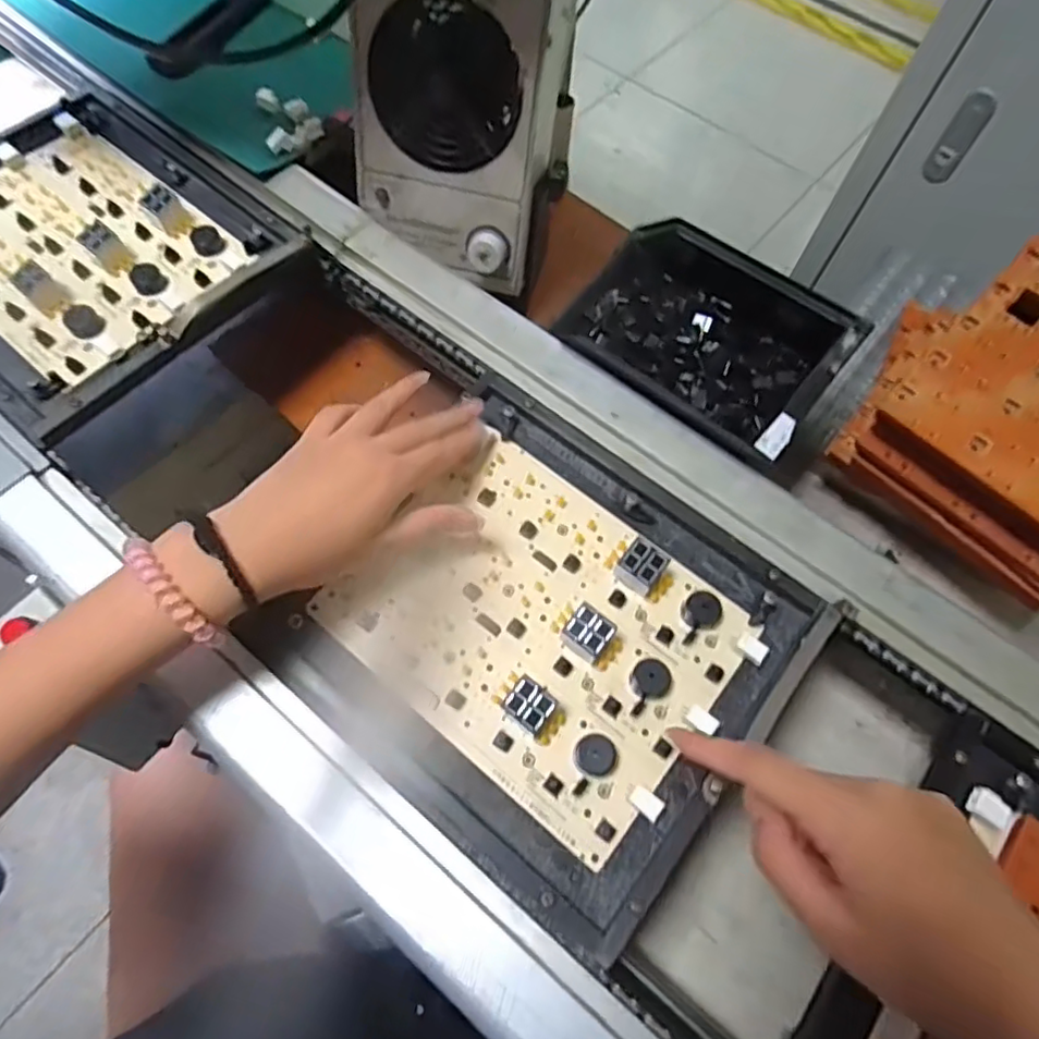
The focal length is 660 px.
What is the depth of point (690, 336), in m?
0.452
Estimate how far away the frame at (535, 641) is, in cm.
37.9
